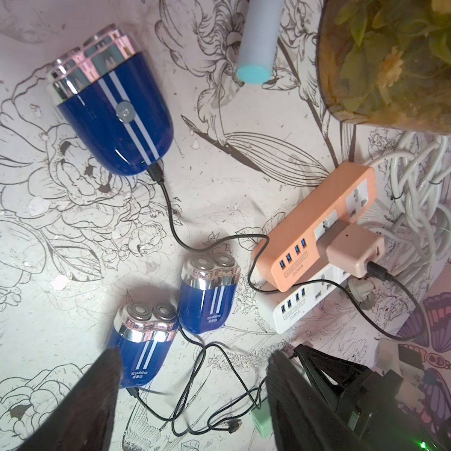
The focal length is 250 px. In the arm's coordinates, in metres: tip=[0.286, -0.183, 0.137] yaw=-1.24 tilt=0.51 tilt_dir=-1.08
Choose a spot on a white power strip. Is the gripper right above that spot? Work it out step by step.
White power strip: pixel (281, 307)
Spot straight below the gripper: (116, 232)
Gap right in the image: about 0.159 m
Gap up in the image: about -0.109 m
Image right, in the arm's axes = (cos(yaw), sin(yaw)) = (cos(-1.24), sin(-1.24)) = (0.325, -0.946)
Image up, in the arm's axes = (-sin(yaw), cos(yaw)) = (0.946, 0.325)
Move = gap right * image right + gap up * image up = 0.159 * (0.325, -0.946) + (-0.109) * (0.946, 0.325) = (-0.051, -0.186) m
Goal = tip + move = (0.286, -0.183) + (-0.051, -0.186) = (0.235, -0.369) m
Length of the move = sqrt((-0.051)^2 + (-0.186)^2) = 0.193 m
Lined up (within 0.02 m)? 0.193 >= 0.02, so no
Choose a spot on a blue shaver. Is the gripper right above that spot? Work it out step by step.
Blue shaver: pixel (103, 90)
Spot straight below the gripper: (116, 232)
Gap right in the image: about -0.003 m
Gap up in the image: about 0.092 m
Image right, in the arm's axes = (cos(yaw), sin(yaw)) = (cos(-1.24), sin(-1.24)) = (0.325, -0.946)
Image up, in the arm's axes = (-sin(yaw), cos(yaw)) = (0.946, 0.325)
Move = gap right * image right + gap up * image up = -0.003 * (0.325, -0.946) + 0.092 * (0.946, 0.325) = (0.086, 0.033) m
Goal = tip + move = (0.286, -0.183) + (0.086, 0.033) = (0.372, -0.150) m
Length of the move = sqrt(0.086^2 + 0.033^2) = 0.092 m
Lined up (within 0.02 m)? 0.092 >= 0.02, so no
